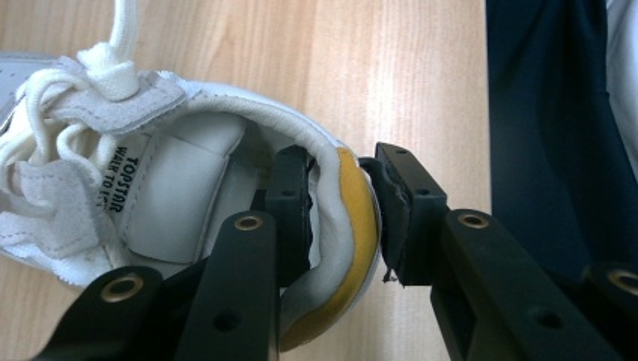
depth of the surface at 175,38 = 146 millimetres
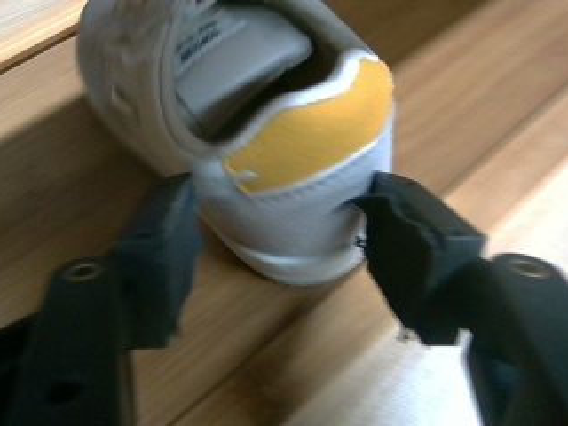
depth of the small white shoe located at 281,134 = 89 millimetres
